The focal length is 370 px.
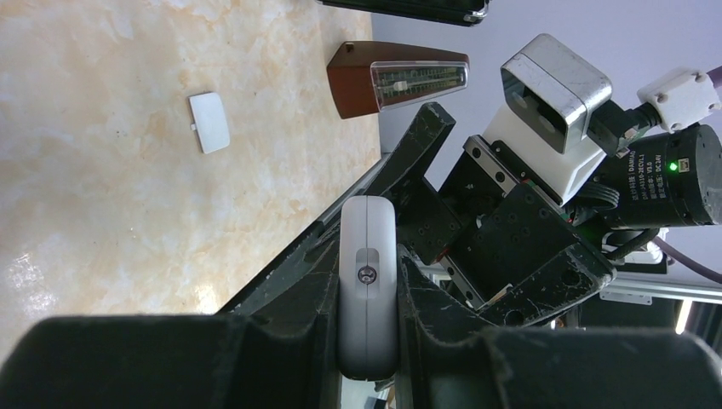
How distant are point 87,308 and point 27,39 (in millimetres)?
160

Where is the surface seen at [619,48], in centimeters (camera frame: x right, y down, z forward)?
(46.2, -28.6, 66.6)

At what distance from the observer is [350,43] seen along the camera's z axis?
59.0cm

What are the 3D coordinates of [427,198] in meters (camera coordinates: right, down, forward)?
(0.039, -0.004, 0.239)

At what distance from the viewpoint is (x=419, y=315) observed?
0.083m

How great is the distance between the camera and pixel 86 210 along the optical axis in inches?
9.04

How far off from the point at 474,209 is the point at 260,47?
0.298 meters

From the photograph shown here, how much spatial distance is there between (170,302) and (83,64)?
0.181 meters

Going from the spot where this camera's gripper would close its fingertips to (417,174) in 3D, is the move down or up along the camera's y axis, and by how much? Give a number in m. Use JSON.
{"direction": "up", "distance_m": 0.038}

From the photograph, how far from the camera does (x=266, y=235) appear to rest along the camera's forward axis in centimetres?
42.0

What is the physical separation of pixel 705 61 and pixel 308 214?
72.9 centimetres

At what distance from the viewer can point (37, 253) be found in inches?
8.09

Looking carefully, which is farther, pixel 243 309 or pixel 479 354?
pixel 243 309

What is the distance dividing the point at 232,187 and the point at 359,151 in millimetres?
367

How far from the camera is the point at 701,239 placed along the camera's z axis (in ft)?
2.518

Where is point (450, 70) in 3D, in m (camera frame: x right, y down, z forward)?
(0.121, -0.194, 0.529)

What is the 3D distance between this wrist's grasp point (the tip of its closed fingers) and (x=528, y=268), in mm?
98

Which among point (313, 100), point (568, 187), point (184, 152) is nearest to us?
point (568, 187)

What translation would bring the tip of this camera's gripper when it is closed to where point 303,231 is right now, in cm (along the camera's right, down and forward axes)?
(-8.8, 1.8, 35.9)

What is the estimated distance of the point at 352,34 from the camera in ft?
2.093

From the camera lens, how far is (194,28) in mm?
305

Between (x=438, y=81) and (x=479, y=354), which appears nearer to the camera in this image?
(x=479, y=354)

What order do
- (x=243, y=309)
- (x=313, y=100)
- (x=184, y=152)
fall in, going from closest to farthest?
(x=184, y=152) → (x=243, y=309) → (x=313, y=100)

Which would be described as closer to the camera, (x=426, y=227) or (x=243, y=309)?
(x=426, y=227)

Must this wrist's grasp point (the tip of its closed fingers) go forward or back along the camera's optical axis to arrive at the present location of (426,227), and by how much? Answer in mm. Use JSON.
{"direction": "forward", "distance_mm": 93}

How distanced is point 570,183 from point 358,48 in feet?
1.522

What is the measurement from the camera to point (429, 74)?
0.535 meters
